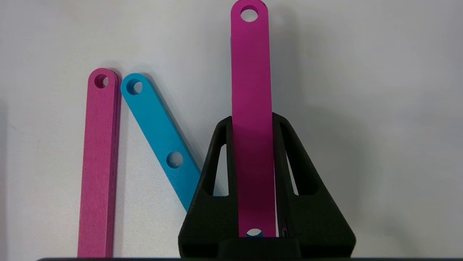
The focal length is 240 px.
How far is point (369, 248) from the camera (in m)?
0.134
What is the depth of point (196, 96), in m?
0.147
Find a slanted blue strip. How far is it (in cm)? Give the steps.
Position in the image: (158, 134)
Edges: (150, 146), (178, 131)
Size in pixels = sqrt((178 - 150)^2 + (146 - 131)^2) = 32 px
Actual size: about 1.9 cm
Distance = focal length * actual size / size in pixels = 240 * 1.9 / 32 = 14.2 cm
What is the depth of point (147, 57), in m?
0.150
